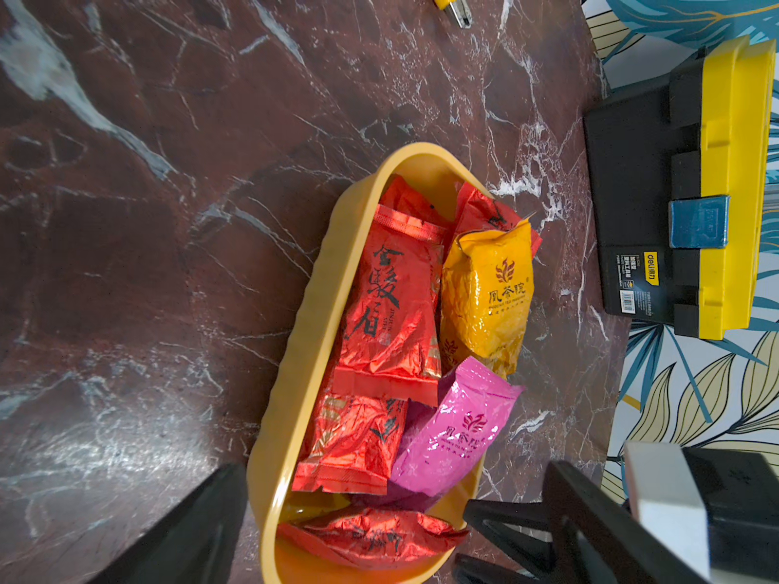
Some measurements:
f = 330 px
1. Please tell me how far I should go up or down in the gripper frame to center on the orange-yellow tea bag near (487, 290). (Unit: inches)
0.3 inches up.
2. how far till the fingertips are even with the orange-yellow tea bag near (487, 290)
(Unit: inches)
3.8 inches.
3. how far do my fingers have to go to hit the shallow mustard-yellow plastic tray near (429, 167), each way
(Unit: inches)
0.9 inches to the right / 2.4 inches up / 6.0 inches forward.
4. If you want to line up with the pink sachet near (448, 436), is it a left or a right move?
Right.
5. Distance from the end of the fingers to the red sachet near (390, 351), please. (Unit: inches)
2.6 inches.
6. How far off is the pink sachet near (448, 436) from whoever took this picture? (Unit: inches)
7.4 inches.
